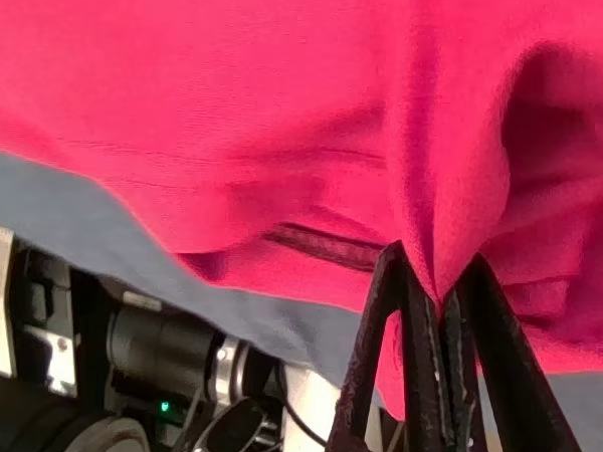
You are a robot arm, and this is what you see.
point (133, 16) distance from viewpoint: 158 mm.
distance between point (314, 334) and point (259, 52): 91 mm.
dist point (229, 371) to point (133, 16): 576 mm.
